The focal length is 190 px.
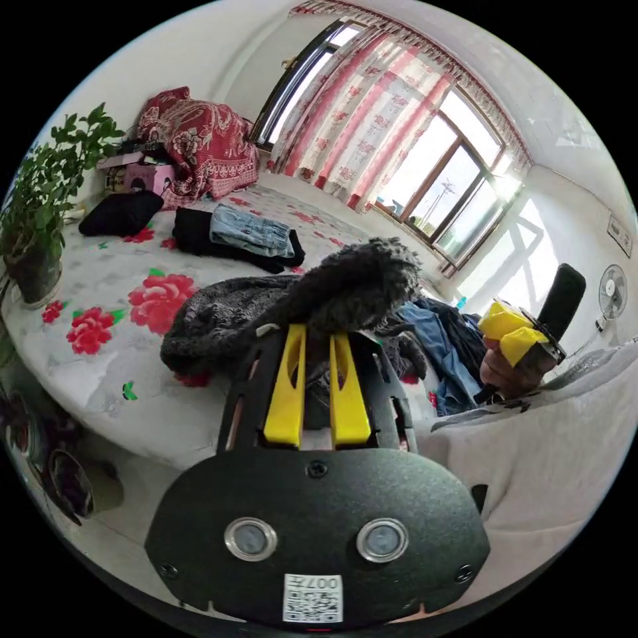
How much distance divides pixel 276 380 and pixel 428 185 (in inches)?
104.24

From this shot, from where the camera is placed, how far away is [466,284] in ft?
6.485

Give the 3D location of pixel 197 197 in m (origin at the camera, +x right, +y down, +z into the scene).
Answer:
(-0.630, -0.641, 0.696)

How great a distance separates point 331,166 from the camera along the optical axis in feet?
4.362

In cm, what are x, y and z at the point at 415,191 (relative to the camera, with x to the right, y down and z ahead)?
(113.0, -158.2, 173.0)

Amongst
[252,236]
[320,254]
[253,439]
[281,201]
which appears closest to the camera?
[253,439]

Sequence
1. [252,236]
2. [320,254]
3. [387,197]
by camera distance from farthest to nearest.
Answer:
[387,197]
[320,254]
[252,236]

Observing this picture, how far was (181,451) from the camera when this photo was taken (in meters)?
0.195

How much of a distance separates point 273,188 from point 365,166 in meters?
0.869

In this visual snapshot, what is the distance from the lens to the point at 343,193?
151.2cm

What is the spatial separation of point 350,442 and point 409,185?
2537 mm

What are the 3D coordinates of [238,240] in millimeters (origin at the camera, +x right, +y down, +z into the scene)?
(-258, -261, 525)

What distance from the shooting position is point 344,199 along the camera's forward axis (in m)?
1.548

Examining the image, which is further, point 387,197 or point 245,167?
point 387,197

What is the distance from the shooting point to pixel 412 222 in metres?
2.049

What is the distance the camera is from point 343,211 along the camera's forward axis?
5.494 ft

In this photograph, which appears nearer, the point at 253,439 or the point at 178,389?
the point at 253,439

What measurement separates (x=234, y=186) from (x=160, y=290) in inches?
48.71

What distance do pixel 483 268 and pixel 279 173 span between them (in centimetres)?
253.8

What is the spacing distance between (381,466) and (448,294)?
280.4 cm

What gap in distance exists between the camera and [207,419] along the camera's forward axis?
0.251 m

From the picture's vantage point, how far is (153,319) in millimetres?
300

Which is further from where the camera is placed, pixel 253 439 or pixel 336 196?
pixel 336 196
